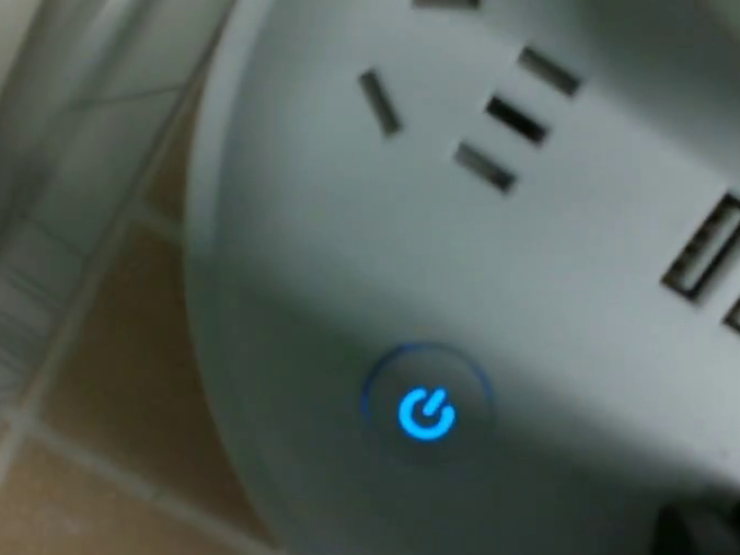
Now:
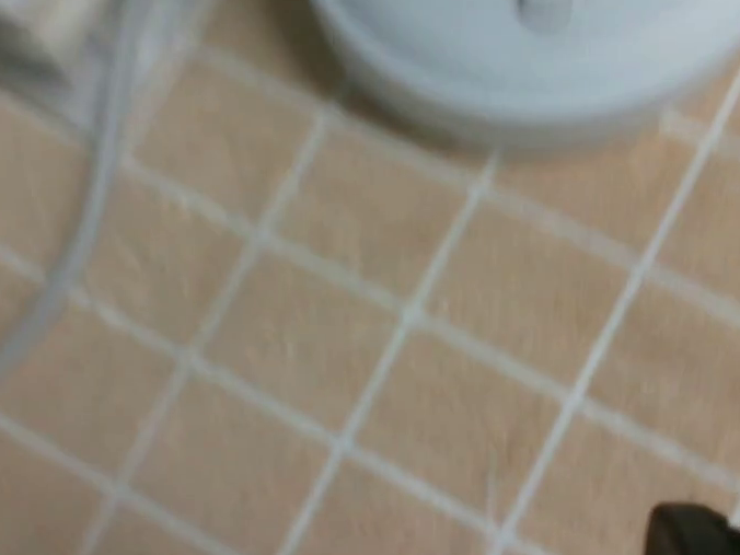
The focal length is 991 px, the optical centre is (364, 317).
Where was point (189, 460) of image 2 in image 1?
out of view
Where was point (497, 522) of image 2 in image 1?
out of view
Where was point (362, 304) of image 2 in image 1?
out of view
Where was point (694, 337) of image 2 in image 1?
out of view
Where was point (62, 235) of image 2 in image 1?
out of view
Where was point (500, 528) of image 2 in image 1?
out of view
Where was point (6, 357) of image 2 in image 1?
out of view
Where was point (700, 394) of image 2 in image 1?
out of view
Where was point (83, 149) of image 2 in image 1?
out of view
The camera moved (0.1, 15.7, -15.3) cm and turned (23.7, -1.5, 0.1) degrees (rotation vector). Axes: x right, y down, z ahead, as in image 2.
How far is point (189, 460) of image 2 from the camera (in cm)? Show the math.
Match in image 1: out of view, so can't triangulate
Depth by eye ≈ 26.9 cm
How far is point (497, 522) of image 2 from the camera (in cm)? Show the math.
Match in image 1: out of view, so can't triangulate
Depth by eye ≈ 25.8 cm
